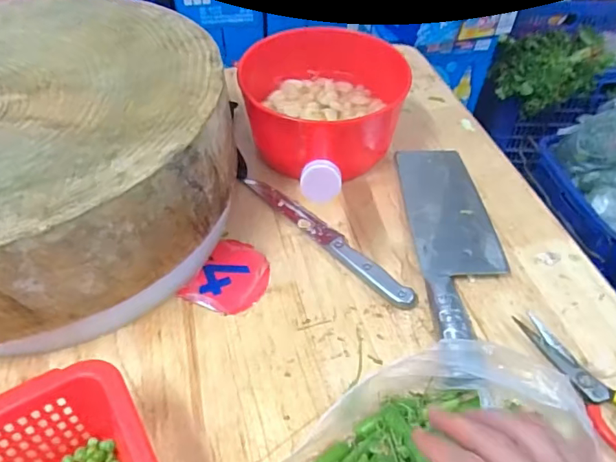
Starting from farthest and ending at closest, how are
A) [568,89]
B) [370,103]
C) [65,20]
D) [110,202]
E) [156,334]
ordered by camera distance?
[568,89], [370,103], [65,20], [156,334], [110,202]

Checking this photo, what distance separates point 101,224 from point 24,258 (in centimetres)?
5.6

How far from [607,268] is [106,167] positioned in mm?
1201

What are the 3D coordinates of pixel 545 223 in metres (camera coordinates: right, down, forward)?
(0.266, -0.008, 0.560)

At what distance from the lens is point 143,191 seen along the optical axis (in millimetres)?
388

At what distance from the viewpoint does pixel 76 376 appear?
363 millimetres

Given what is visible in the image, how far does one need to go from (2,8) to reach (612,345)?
734 millimetres

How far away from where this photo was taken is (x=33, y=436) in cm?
37.0

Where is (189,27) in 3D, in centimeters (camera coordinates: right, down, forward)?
(-12.7, -22.0, 54.2)

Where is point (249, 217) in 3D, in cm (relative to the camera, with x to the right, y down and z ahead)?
(-6.6, -1.5, 56.8)

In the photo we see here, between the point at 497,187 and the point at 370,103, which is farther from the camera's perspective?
the point at 370,103

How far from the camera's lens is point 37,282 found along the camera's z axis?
15.00 inches

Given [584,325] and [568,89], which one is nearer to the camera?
[584,325]

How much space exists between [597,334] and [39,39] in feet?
2.106

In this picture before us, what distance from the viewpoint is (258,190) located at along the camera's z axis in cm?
59.4

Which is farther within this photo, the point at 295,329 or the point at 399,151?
the point at 399,151

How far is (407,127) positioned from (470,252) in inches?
8.90

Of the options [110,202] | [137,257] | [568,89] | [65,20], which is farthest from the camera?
[568,89]

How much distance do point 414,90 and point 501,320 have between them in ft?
1.262

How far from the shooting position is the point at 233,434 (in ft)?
1.344

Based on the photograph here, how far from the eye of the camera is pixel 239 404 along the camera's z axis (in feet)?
1.398

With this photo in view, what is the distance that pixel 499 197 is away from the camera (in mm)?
579

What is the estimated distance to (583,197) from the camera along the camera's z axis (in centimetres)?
128.7
